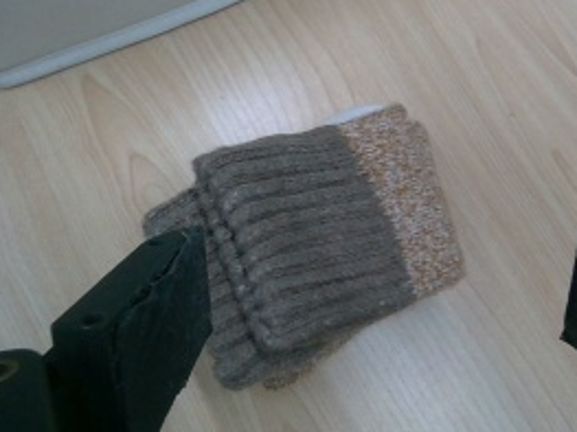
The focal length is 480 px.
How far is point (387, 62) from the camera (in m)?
0.30
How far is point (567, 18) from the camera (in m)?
0.33
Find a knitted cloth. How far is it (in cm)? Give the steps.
Location: (319, 205)
Edge pixels: (265, 140), (357, 329)
Size in pixels = √((357 - 265)² + (329 - 140)²) = 210 px
True size ≈ 8.3 cm
Depth = focal length · true size / size in pixels = 480 · 8.3 / 210 = 19.0 cm
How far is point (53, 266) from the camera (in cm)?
23.7
